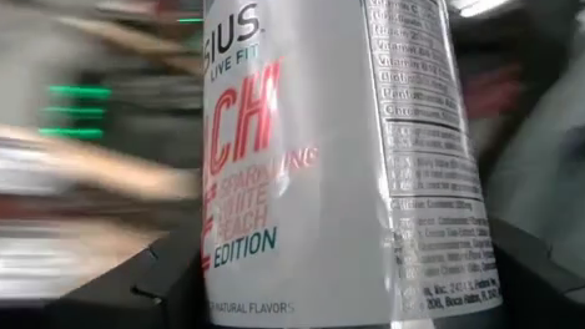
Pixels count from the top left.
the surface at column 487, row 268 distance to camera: 3in
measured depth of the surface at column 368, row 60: 3in
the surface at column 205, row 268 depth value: 3in
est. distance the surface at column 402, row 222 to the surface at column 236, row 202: 1in
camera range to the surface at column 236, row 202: 3in
